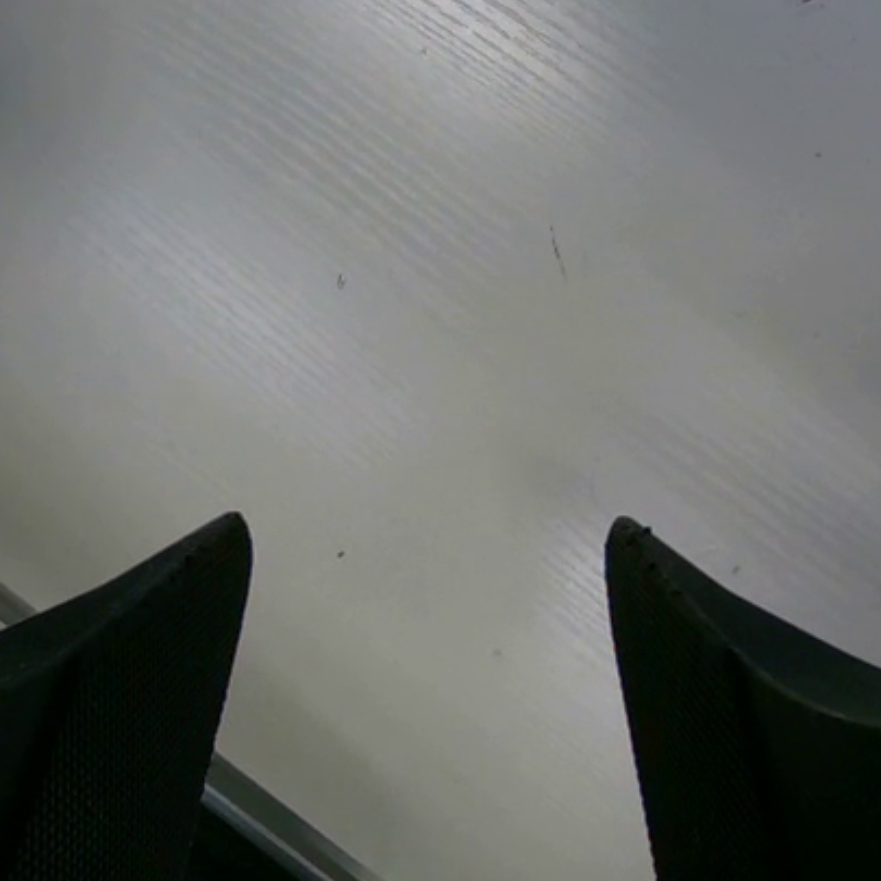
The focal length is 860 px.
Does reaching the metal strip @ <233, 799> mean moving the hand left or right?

Left

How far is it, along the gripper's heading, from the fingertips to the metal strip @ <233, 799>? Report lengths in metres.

0.026 m

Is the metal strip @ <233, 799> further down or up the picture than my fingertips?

Down

